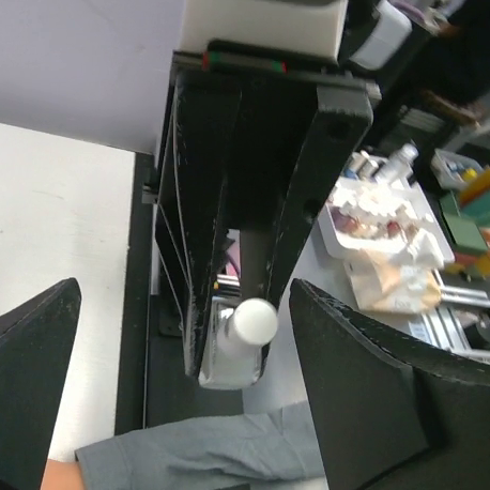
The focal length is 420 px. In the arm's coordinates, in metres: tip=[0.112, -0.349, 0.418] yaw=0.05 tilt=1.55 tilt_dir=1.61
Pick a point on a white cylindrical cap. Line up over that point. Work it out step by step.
White cylindrical cap: at (248, 330)
Spot straight below the gripper: (80, 468)
Error right in the image ≈ 0.021 m
Error up in the image ≈ -0.015 m (as if seen from straight overhead; perspective puts the point's pixel above the landing spot)
Image right, in the arm's axes = (cos(yaw), sin(yaw)) = (cos(0.05), sin(0.05)) = (0.999, 0.050)
Image up, in the arm's axes = (-sin(yaw), cos(yaw)) = (-0.050, 0.999)
Move = error right · image right + error up · image up = 0.021 · (0.999, 0.050) + (-0.015) · (-0.050, 0.999) = (0.022, -0.014) m
New position = tip + move = (0.112, -0.349) + (0.022, -0.014) = (0.134, -0.363) m
Length of the move = √(0.022² + (-0.014)²) = 0.026 m
Already lined up (within 0.02 m)? 0.026 ≥ 0.02, so no
